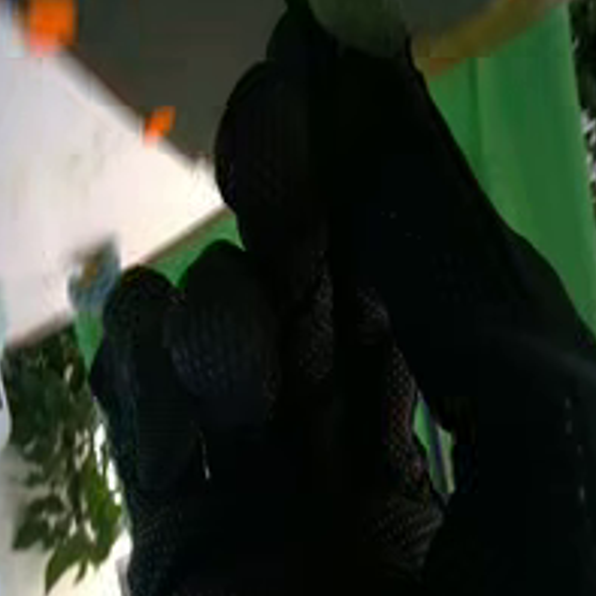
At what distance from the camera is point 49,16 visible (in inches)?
4.42

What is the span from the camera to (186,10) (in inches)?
5.57

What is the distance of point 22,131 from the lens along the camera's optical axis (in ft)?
0.488

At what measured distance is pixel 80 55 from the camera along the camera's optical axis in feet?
0.433

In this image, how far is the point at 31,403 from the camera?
8.258ft

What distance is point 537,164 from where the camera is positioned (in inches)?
49.42

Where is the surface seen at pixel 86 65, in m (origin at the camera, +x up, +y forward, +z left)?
(0.054, 0.137, 0.087)

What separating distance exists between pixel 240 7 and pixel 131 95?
60 mm

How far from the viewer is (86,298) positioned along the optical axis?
0.998 ft

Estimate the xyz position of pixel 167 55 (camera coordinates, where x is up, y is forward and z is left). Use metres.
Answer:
(0.064, 0.157, 0.061)

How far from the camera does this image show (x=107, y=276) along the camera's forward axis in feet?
1.016

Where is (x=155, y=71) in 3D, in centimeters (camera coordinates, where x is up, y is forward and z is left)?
(6.1, 16.1, 6.9)

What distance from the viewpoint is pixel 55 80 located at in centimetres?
13.6
